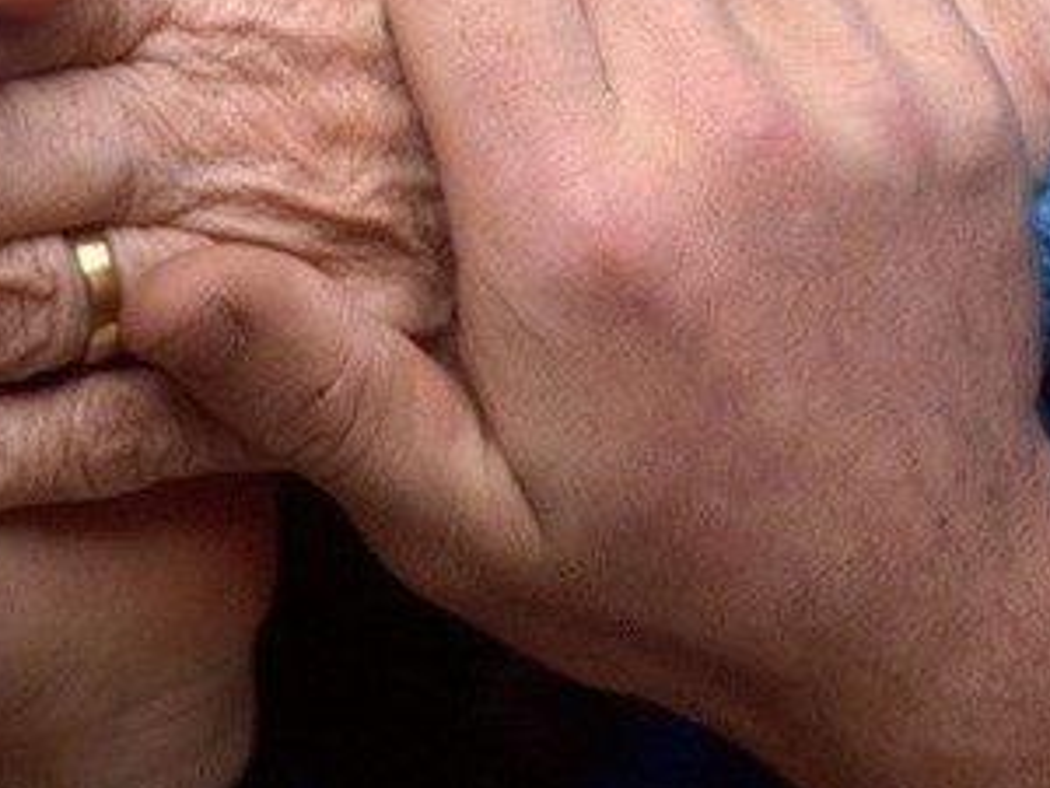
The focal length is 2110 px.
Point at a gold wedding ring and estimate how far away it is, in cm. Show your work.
Pixel: (99, 295)
Opposite edges: (96, 236), (103, 362)
Apparent size = √((103 - 96)² + (362 - 236)²) = 126 px
Real size ≈ 1.8 cm
Depth = focal length × real size / apparent size = 2110 × 1.8 / 126 = 30.1 cm
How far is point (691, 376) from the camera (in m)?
0.283
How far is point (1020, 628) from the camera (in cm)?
30.9
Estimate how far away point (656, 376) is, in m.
0.282
